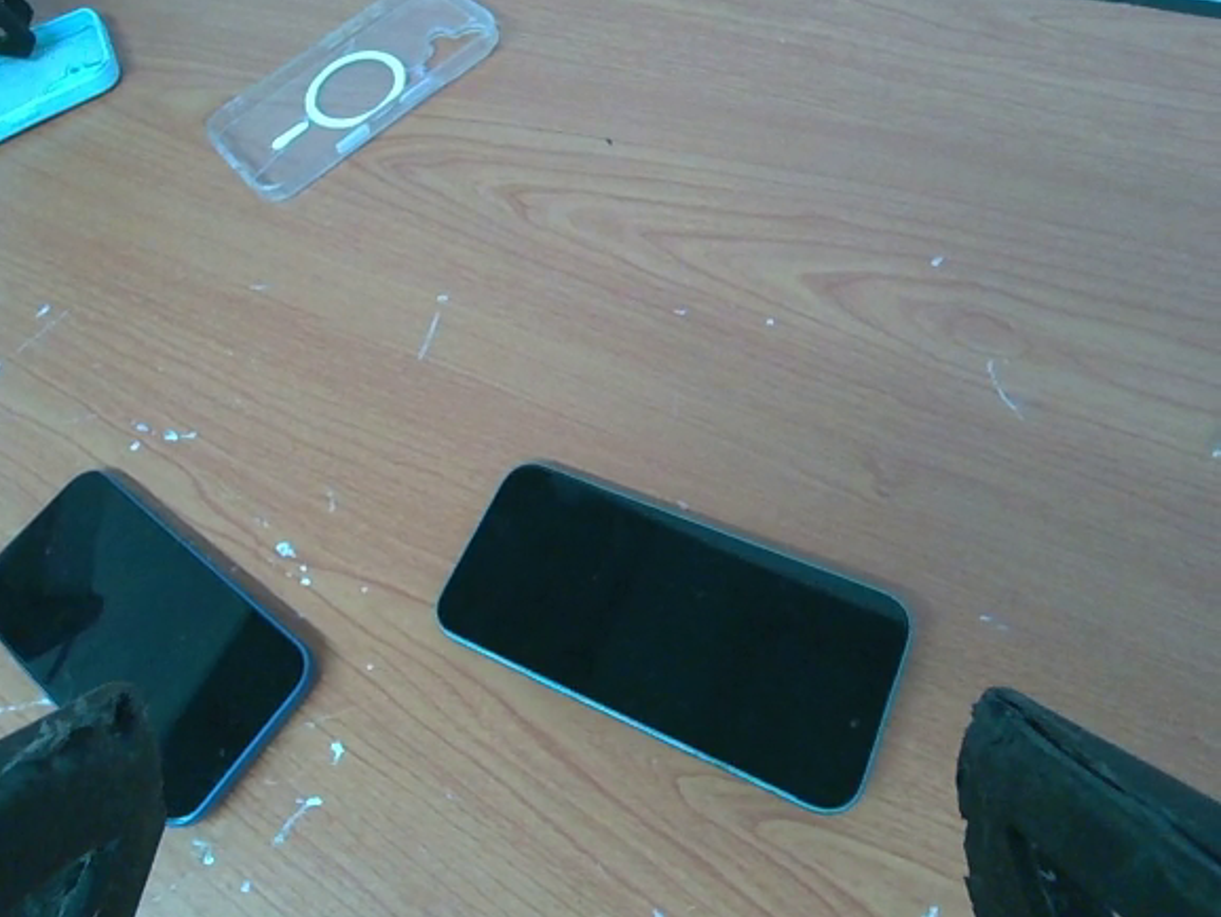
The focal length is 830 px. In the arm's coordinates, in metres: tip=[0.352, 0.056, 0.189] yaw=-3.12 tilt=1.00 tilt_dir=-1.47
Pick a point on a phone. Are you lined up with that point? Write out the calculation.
Phone: pixel (672, 630)
Spot straight below the gripper: (640, 827)
Offset right in the image ≈ 0.014 m
Offset up in the image ≈ 0.059 m
Image right, in the arm's axes = (cos(yaw), sin(yaw)) = (cos(-3.12), sin(-3.12)) = (-1.000, -0.022)
Image up, in the arm's axes = (-sin(yaw), cos(yaw)) = (0.022, -1.000)
Move = offset right × image right + offset up × image up = 0.014 × (-1.000, -0.022) + 0.059 × (0.022, -1.000) = (-0.013, -0.059) m
New position = tip + move = (0.352, 0.056) + (-0.013, -0.059) = (0.339, -0.003) m
Distance to move = √((-0.013)² + (-0.059)²) = 0.060 m
Lined up (within 0.02 m)? 0.060 ≥ 0.02, so no
